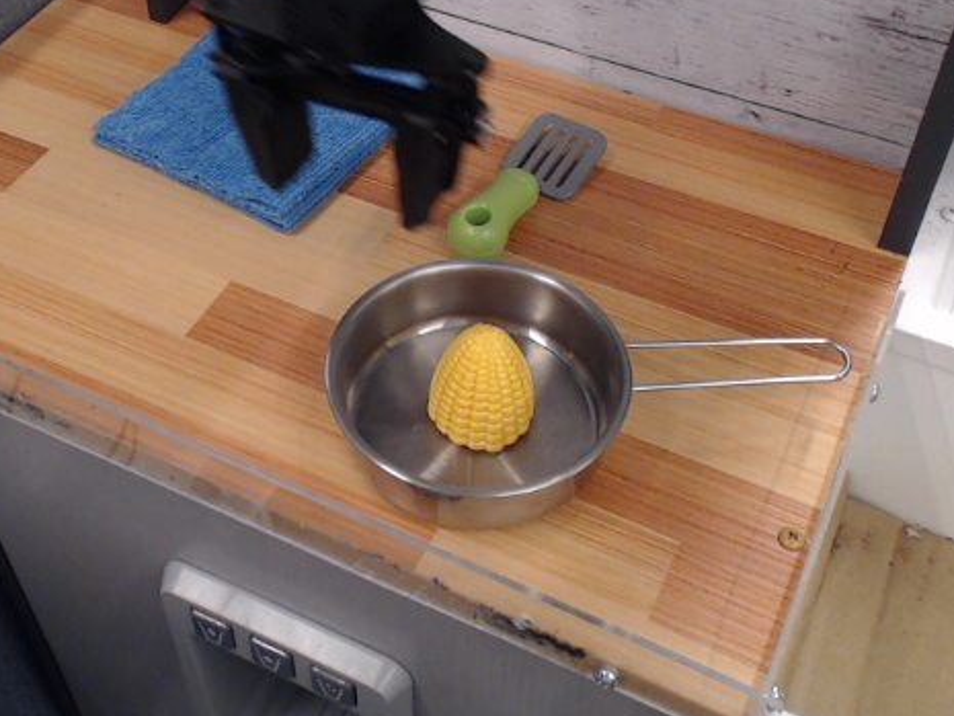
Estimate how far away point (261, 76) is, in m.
0.412
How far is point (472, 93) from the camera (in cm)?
38.6
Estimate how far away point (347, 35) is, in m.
0.380
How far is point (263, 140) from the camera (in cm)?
42.6
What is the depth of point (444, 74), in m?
0.379
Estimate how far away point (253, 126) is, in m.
0.423
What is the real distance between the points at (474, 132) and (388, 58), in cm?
3.5
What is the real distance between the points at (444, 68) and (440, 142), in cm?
2.6
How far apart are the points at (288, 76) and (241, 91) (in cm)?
1.6
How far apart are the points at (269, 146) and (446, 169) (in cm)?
6.1
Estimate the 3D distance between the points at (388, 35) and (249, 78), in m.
0.051
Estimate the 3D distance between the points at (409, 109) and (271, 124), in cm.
6.2
